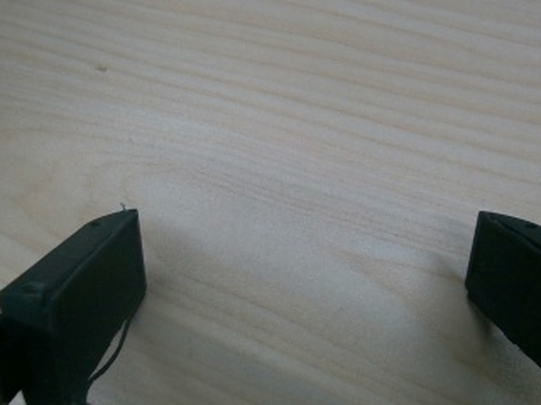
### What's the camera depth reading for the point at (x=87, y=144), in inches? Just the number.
4.9

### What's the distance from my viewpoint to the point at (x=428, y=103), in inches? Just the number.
5.2

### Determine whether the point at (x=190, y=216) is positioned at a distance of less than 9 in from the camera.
Yes.

